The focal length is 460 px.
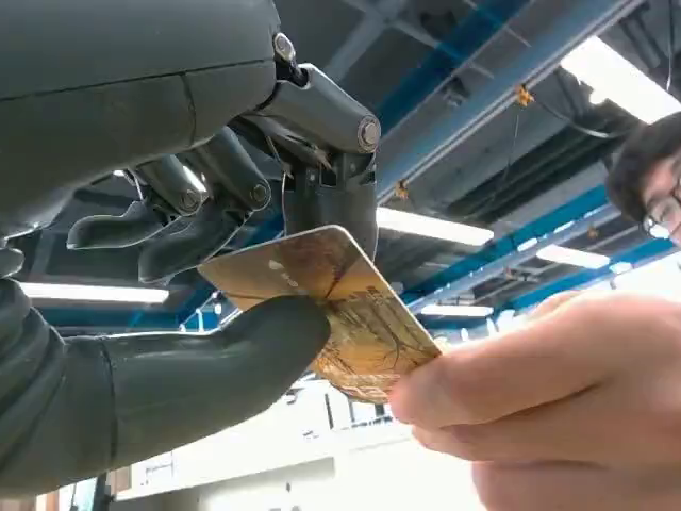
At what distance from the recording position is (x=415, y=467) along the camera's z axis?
0.376m

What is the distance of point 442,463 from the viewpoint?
38.4 centimetres

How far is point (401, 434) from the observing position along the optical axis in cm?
38.0

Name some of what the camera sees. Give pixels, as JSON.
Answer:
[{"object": "gold patterned card", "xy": [331, 309]}]

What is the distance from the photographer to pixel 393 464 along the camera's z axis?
1.219 ft
